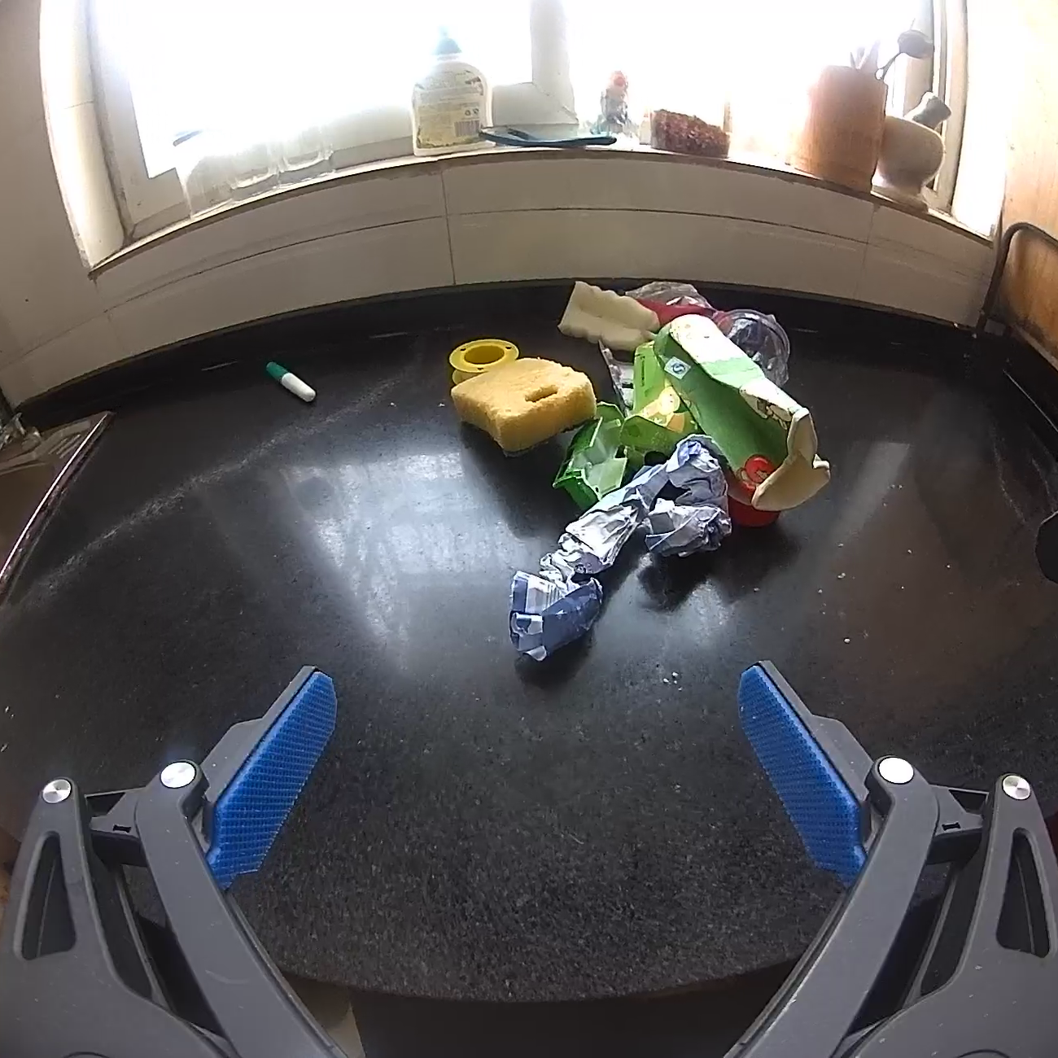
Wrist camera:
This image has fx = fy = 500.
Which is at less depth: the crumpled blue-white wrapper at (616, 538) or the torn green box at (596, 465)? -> The crumpled blue-white wrapper
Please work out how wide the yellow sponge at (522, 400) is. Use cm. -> About 7.6 centimetres
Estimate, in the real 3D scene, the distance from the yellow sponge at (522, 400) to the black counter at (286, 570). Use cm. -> About 17.4 centimetres
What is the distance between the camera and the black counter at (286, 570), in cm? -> About 27.3 centimetres
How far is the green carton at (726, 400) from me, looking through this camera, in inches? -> About 10.7 inches
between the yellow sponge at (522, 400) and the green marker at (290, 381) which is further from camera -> The green marker
